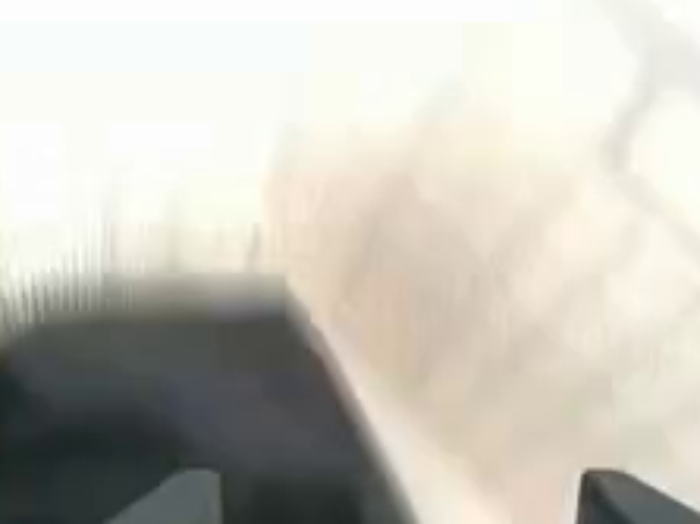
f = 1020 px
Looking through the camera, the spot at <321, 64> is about 31.0 centimetres away.
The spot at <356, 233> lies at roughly 34.9 centimetres from the camera.
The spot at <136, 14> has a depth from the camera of 25.0 centimetres.
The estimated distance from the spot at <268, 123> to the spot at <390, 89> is 4.3 centimetres.
